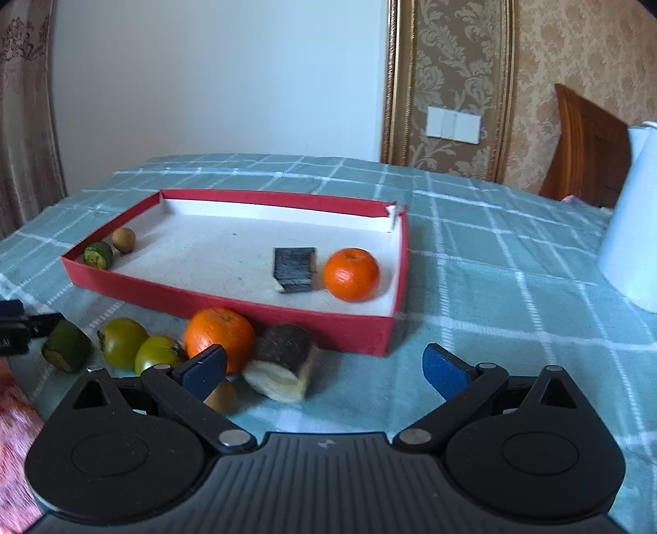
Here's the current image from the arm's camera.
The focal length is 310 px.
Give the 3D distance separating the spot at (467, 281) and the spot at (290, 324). 18.0 centimetres
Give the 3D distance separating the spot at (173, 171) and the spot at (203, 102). 38.6 centimetres
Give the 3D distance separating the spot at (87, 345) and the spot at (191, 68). 91.0 centimetres
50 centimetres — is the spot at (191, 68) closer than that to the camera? no
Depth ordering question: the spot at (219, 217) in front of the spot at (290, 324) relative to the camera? no
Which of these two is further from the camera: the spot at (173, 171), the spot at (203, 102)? the spot at (203, 102)
